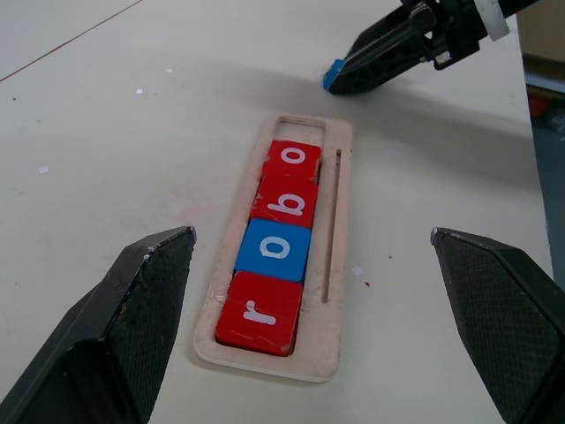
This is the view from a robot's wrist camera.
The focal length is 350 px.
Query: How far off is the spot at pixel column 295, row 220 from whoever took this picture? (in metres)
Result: About 0.175 metres.
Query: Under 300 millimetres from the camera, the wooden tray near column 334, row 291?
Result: yes
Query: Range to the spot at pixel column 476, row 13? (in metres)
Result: About 0.203 metres from the camera.
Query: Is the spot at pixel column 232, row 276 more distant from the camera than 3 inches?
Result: yes
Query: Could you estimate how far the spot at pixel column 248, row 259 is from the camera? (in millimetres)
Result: That's 159 millimetres.
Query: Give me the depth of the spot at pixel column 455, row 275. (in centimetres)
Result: The depth is 9.0 centimetres.
